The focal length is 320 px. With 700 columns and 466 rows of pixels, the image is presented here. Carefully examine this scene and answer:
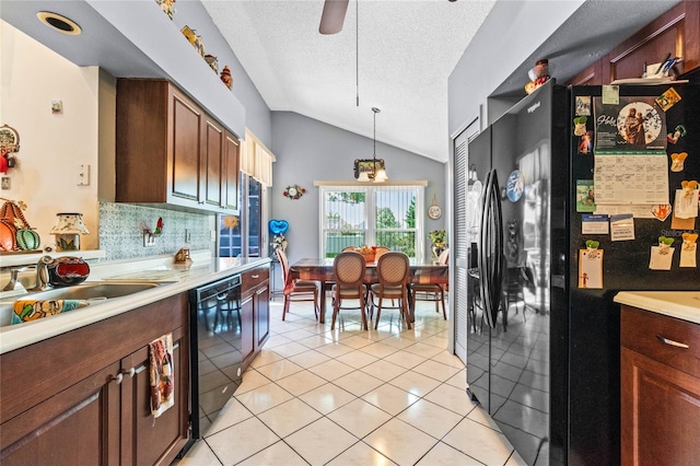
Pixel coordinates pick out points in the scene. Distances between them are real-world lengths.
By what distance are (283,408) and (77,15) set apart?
7.51 feet

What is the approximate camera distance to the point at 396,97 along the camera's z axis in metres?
4.05

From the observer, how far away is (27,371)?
2.59ft

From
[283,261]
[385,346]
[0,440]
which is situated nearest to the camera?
[0,440]

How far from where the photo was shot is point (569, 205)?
132 centimetres

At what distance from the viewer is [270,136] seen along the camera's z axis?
5.84 metres

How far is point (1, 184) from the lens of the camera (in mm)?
1752

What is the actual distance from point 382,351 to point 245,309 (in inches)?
54.8

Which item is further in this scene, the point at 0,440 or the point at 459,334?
the point at 459,334

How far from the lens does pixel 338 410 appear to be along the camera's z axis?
6.73 feet

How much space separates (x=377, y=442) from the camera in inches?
68.6

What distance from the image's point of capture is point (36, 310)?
1072 mm

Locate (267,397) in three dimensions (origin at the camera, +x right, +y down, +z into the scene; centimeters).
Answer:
(-56, 112, 221)

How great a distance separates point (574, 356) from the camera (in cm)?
132

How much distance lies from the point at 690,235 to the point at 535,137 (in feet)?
2.33

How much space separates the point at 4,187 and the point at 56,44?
0.82 metres

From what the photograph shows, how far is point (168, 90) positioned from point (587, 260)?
2374mm

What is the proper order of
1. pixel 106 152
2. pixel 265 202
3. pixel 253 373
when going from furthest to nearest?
pixel 265 202
pixel 253 373
pixel 106 152

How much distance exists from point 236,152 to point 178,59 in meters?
1.33

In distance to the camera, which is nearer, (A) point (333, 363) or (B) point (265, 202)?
(A) point (333, 363)

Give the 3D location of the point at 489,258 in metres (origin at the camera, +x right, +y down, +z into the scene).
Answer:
(0.76, 0.14, 1.76)

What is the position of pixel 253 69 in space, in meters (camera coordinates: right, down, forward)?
(-1.28, -2.17, 4.29)

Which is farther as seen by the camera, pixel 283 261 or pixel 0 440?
pixel 283 261
